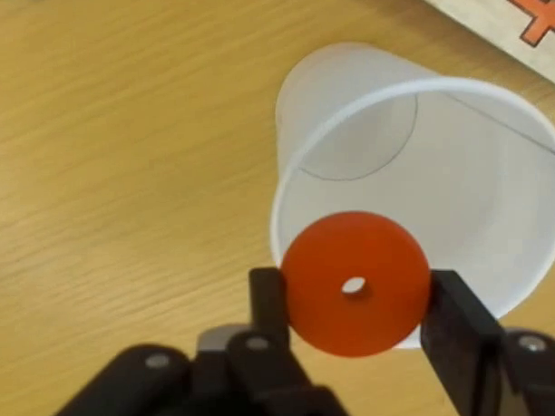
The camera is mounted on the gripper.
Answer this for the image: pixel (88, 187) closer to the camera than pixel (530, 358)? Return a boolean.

False

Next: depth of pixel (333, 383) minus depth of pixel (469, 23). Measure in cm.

8.6

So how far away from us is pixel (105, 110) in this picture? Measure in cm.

27.6

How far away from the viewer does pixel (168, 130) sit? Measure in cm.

28.2

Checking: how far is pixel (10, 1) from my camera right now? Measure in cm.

25.1

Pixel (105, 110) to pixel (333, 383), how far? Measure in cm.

18.0

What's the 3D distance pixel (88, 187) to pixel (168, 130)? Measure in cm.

4.5

